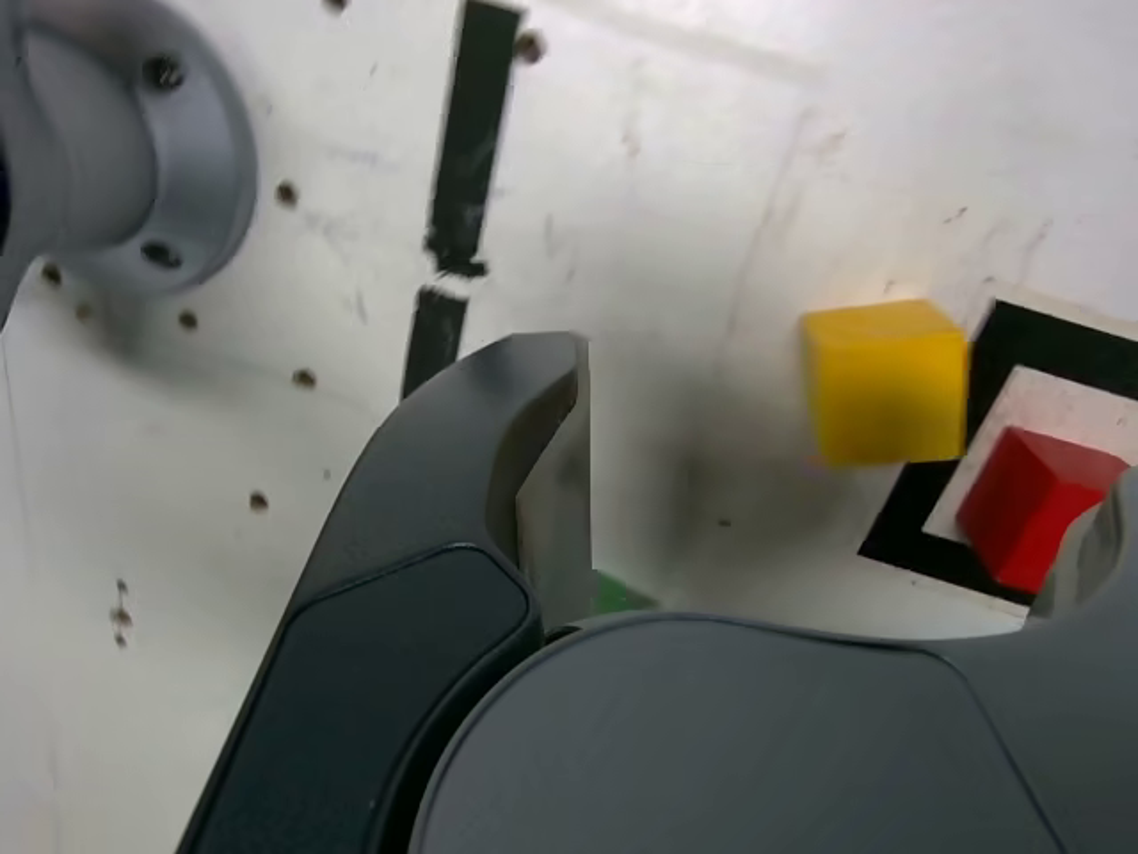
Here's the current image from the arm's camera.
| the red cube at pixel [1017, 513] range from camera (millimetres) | 222 |
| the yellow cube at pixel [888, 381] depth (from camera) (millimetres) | 199 |
